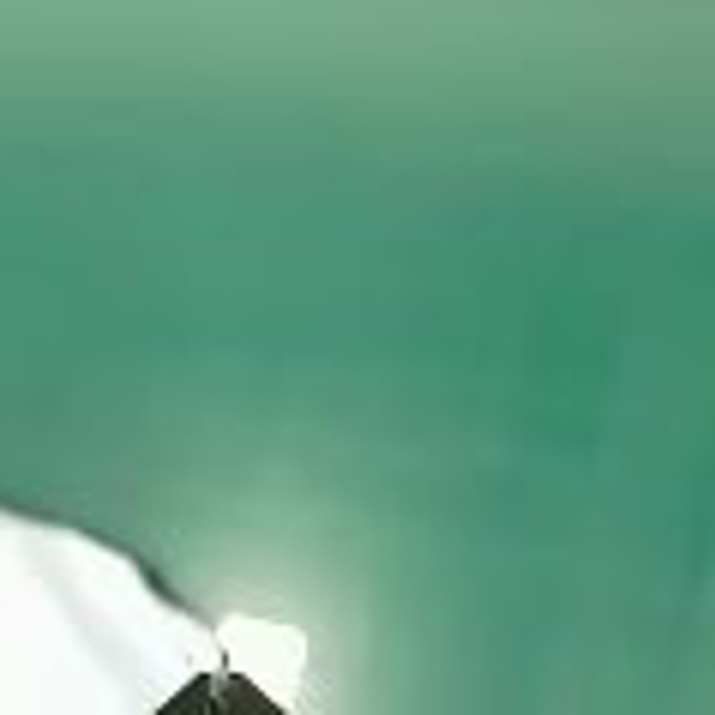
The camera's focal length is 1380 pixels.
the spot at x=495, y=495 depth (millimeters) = 501
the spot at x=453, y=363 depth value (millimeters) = 519
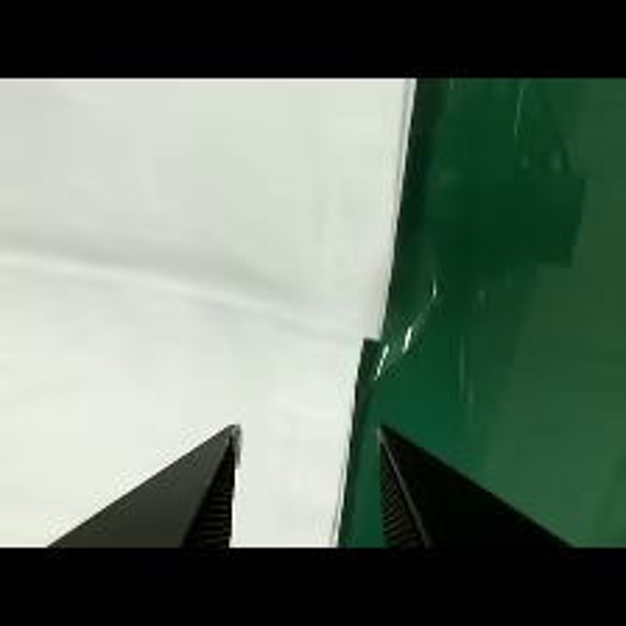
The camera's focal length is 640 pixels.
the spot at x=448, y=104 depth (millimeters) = 186
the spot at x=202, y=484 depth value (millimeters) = 130
